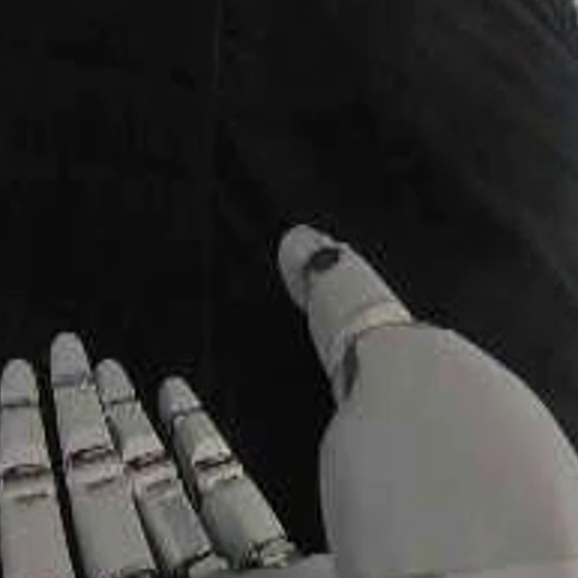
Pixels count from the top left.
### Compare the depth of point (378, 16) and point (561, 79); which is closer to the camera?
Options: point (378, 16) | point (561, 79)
point (378, 16)

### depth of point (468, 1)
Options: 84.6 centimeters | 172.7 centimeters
84.6 centimeters

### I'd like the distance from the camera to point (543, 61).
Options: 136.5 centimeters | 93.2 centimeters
93.2 centimeters

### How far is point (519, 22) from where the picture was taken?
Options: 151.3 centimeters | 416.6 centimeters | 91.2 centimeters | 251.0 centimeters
91.2 centimeters

